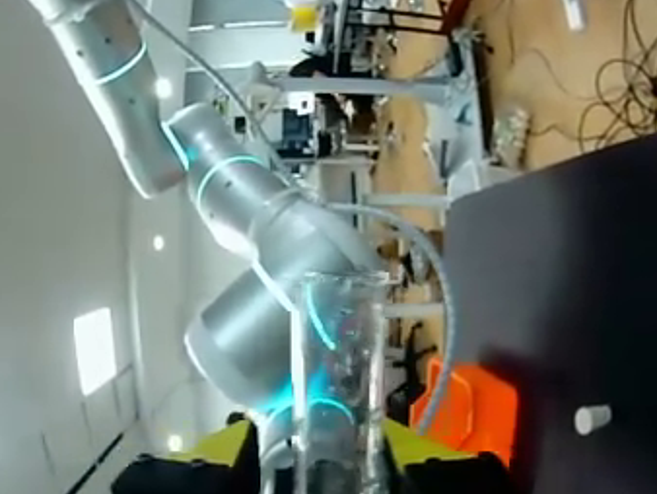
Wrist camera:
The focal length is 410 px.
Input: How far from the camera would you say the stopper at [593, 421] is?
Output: Approx. 10.0 inches.
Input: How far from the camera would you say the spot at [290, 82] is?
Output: Approx. 86.8 inches.
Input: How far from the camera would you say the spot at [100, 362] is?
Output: Approx. 112.3 inches.
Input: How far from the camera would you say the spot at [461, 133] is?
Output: Approx. 81.7 inches.
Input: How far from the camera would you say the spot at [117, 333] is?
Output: Approx. 129.0 inches.
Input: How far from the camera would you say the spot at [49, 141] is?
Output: Approx. 88.1 inches.
